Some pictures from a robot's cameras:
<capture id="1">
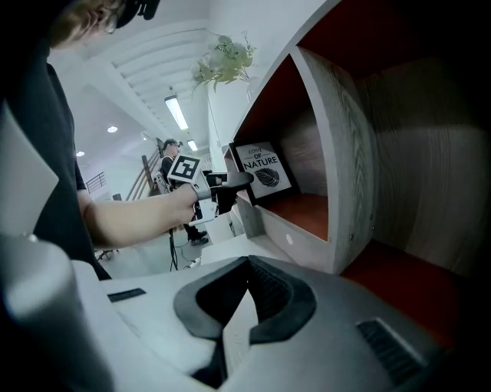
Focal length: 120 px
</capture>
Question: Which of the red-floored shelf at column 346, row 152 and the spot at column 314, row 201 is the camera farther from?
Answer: the spot at column 314, row 201

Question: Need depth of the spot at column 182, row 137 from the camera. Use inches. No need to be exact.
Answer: 132 inches

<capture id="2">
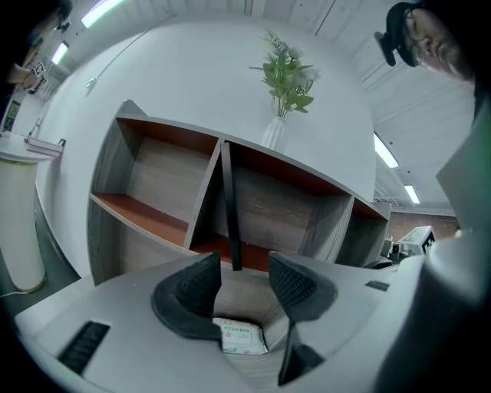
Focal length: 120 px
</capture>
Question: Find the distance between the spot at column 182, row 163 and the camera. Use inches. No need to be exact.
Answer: 12 inches

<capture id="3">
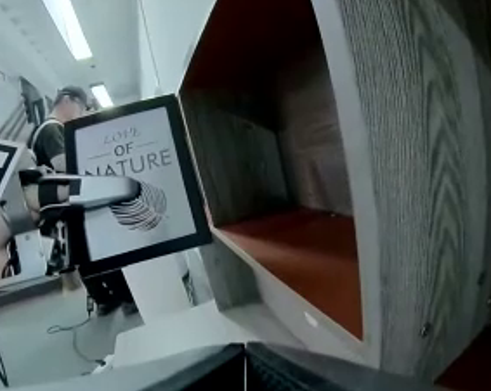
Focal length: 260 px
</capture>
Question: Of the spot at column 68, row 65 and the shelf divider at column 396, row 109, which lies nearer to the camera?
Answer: the shelf divider at column 396, row 109

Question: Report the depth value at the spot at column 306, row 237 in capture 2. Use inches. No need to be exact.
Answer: 13 inches

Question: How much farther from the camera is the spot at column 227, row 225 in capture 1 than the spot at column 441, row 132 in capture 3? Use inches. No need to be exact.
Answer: 52 inches

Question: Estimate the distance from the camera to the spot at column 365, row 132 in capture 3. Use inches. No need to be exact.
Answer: 3 inches

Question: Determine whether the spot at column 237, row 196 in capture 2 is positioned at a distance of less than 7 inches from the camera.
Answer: nope

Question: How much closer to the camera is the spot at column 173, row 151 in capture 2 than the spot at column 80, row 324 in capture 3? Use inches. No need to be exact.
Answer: 53 inches

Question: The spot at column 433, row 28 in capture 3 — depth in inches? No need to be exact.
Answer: 4 inches

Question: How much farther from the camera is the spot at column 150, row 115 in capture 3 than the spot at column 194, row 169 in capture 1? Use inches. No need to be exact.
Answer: 4 inches

